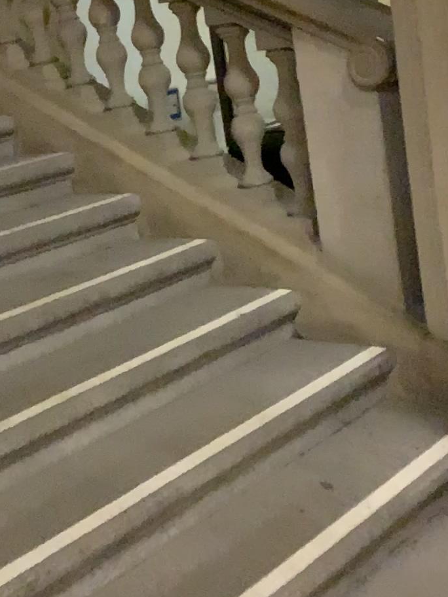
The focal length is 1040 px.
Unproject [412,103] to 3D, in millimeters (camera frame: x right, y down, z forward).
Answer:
(480, -499, 2665)

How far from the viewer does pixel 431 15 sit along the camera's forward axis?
8.06 ft

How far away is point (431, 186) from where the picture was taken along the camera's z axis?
255 centimetres

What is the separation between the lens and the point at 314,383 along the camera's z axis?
2900mm

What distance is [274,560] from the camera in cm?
235

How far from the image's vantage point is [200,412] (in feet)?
9.20

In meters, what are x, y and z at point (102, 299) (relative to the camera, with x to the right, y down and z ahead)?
(-0.37, 0.00, 3.17)

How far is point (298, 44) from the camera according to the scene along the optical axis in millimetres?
3044

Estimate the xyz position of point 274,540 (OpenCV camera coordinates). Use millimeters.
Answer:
(114, 550, 2430)

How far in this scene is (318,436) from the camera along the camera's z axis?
9.47 feet

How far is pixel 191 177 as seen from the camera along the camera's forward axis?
3556 millimetres

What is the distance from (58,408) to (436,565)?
99 cm

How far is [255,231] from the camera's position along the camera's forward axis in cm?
338

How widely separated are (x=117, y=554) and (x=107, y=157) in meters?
1.76
